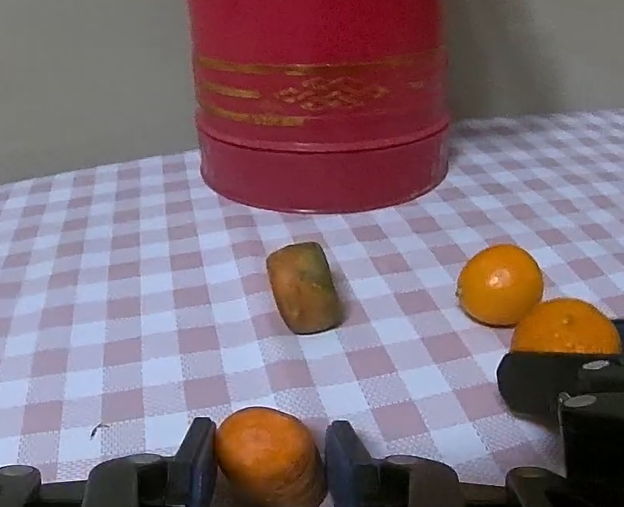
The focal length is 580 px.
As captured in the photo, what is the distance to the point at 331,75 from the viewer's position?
0.276 metres

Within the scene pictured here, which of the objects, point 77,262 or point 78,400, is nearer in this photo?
point 78,400

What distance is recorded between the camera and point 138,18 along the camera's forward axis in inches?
14.83

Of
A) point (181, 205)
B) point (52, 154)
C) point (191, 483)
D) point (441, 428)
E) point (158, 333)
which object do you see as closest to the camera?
point (191, 483)

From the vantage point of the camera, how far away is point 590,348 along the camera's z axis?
0.166 m

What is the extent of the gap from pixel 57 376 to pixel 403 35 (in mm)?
223

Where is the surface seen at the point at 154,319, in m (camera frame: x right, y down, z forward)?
(-0.065, 0.027, 0.233)

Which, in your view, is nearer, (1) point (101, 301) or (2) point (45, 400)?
(2) point (45, 400)

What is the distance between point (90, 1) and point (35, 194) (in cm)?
14.3

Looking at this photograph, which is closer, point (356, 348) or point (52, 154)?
point (356, 348)

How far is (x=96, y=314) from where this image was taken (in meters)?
0.237

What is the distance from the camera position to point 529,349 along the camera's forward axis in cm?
17.6

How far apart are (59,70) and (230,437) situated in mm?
339

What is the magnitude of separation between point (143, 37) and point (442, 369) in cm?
31.5

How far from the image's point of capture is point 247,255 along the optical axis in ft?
0.901

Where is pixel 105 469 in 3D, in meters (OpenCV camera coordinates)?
(-0.036, 0.038, 0.093)

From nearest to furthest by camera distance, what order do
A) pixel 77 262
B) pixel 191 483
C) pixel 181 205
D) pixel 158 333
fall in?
pixel 191 483, pixel 158 333, pixel 77 262, pixel 181 205

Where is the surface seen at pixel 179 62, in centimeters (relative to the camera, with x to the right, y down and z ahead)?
(-9.4, -14.0, 39.9)

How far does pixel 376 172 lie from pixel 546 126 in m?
0.206

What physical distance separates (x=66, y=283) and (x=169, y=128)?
197mm

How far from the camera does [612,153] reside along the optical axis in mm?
385

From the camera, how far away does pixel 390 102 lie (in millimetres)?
289

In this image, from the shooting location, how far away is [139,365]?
0.209m
